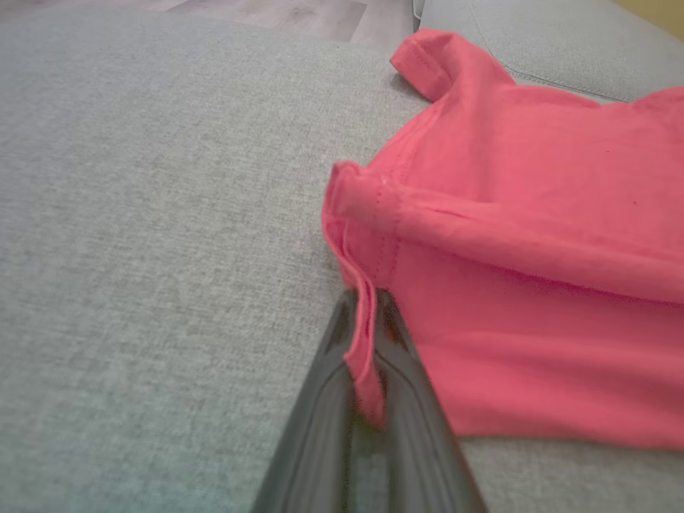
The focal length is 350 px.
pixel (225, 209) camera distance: 0.120 m
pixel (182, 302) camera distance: 0.096 m
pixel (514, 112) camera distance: 0.191 m
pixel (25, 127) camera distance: 0.143 m
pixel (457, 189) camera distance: 0.129 m
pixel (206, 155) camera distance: 0.139 m
